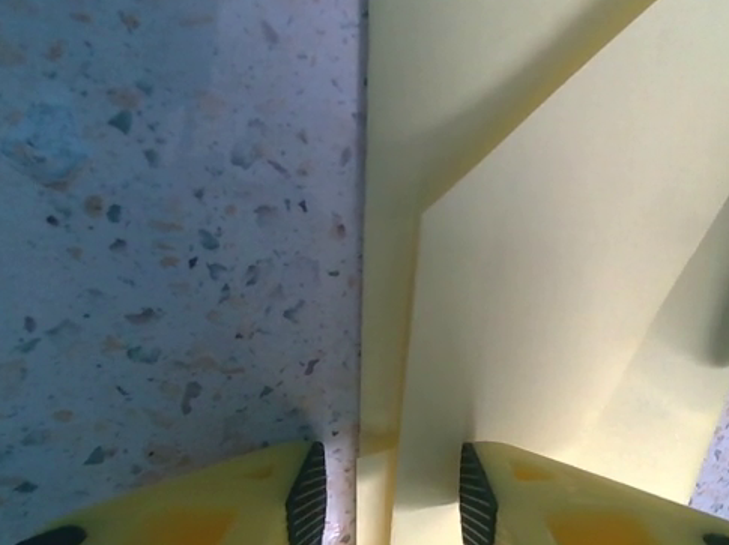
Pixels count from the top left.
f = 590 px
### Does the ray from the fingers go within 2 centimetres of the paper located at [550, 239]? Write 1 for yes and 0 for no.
0

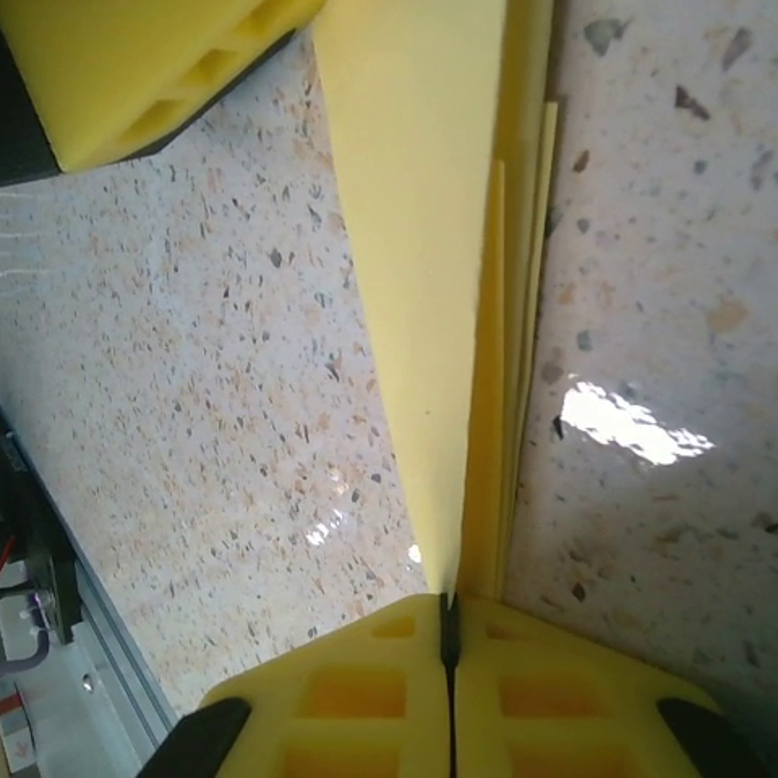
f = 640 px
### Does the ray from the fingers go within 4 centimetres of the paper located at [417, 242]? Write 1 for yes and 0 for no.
0

